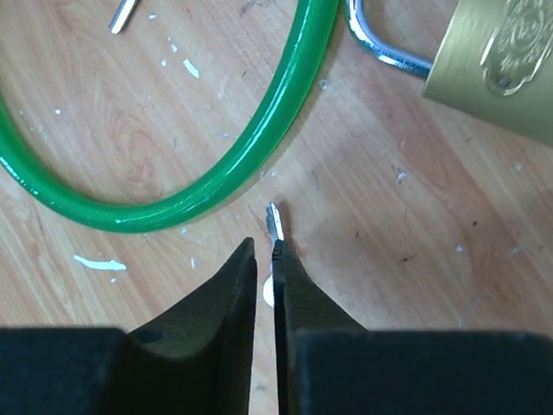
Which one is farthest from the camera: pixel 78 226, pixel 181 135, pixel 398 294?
pixel 78 226

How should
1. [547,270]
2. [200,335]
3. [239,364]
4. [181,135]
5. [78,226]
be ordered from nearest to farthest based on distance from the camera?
[200,335] → [239,364] → [547,270] → [181,135] → [78,226]

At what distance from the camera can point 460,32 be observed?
0.384 ft

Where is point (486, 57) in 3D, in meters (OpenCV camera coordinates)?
(0.054, -0.038, 0.116)

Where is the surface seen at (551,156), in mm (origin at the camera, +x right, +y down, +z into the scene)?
(78, -15, 129)

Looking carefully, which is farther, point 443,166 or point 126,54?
point 126,54

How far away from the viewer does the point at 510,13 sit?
112 mm

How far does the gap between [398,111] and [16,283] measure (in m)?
0.227

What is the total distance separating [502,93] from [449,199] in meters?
0.038

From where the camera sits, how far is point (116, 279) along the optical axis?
222mm

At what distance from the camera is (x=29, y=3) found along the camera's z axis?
0.206m

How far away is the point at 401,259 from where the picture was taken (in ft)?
0.512

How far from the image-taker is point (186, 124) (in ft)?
0.599

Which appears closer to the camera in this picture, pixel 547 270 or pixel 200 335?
pixel 200 335

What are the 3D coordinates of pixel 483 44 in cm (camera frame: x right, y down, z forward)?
(5.3, -4.2, 11.6)

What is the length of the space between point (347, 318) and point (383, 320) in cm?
8.5

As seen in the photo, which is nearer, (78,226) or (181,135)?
(181,135)

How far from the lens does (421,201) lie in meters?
0.148

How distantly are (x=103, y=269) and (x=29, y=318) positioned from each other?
0.237 feet

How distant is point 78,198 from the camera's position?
0.696 ft

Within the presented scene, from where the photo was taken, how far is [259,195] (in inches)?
6.89

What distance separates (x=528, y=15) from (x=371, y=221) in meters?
0.076

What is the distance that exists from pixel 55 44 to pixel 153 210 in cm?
8.9
